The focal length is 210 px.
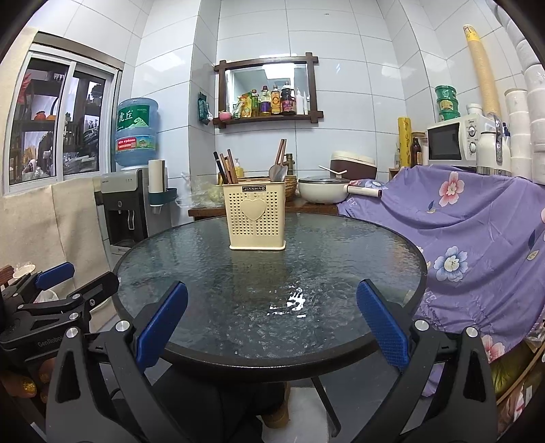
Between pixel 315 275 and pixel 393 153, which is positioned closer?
pixel 315 275

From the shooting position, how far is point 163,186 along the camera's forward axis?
0.95 metres

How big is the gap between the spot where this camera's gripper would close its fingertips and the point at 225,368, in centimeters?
12.9

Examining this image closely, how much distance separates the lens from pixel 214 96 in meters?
1.36

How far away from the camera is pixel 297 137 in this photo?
1373 millimetres

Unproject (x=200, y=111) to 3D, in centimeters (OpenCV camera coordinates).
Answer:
(-43.6, -66.7, 111.9)

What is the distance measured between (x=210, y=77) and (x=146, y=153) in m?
0.78

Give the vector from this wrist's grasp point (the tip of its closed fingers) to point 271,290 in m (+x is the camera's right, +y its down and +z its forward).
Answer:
(-0.002, 0.075, 0.193)

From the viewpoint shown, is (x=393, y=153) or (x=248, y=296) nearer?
(x=248, y=296)

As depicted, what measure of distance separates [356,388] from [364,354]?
664 mm

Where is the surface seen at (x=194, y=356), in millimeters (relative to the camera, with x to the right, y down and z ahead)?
(-81, 144, 177)

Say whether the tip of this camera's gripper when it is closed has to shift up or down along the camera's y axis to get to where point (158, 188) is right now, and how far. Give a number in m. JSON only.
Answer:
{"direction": "up", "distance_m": 0.191}

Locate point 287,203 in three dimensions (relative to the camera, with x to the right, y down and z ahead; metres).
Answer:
(0.085, -0.091, 1.129)

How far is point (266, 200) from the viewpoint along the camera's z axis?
45.8cm

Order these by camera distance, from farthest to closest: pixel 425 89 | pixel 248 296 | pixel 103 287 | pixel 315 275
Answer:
pixel 425 89, pixel 315 275, pixel 248 296, pixel 103 287

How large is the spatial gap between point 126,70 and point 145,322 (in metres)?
1.66

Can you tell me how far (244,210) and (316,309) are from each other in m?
0.28

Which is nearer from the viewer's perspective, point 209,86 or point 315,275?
point 315,275

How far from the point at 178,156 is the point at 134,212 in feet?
1.35

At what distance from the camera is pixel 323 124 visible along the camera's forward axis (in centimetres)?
132.8

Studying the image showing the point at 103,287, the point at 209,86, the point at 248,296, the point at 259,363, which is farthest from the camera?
the point at 209,86

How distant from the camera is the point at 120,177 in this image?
849mm

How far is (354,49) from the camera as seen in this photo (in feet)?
3.73

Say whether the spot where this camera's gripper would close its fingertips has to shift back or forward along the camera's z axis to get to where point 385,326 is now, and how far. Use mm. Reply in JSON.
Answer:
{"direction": "back", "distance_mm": 51}

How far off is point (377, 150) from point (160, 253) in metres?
1.47

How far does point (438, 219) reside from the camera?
25.25 inches

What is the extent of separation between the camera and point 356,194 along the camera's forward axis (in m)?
0.98
